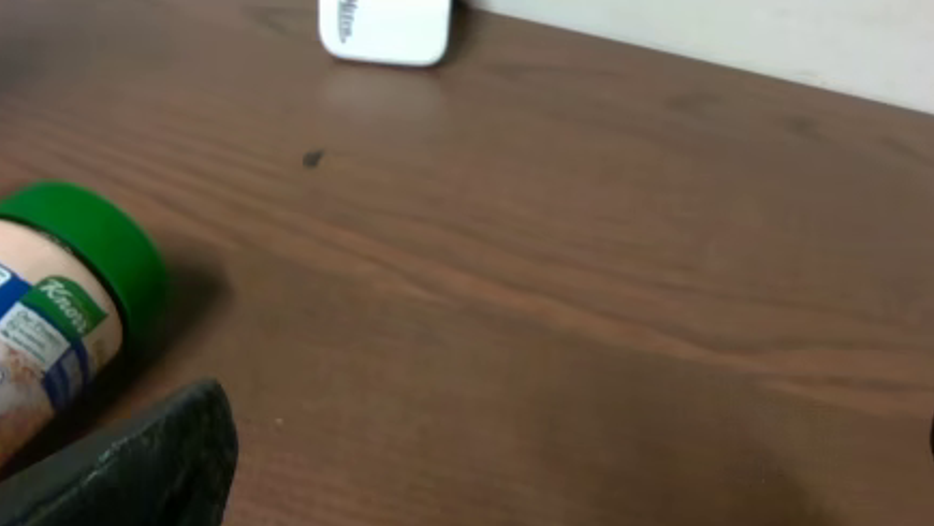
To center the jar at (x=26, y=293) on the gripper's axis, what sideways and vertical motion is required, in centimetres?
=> left: 16.7 cm / down: 4.6 cm
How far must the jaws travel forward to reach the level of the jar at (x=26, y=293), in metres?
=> 0.105 m
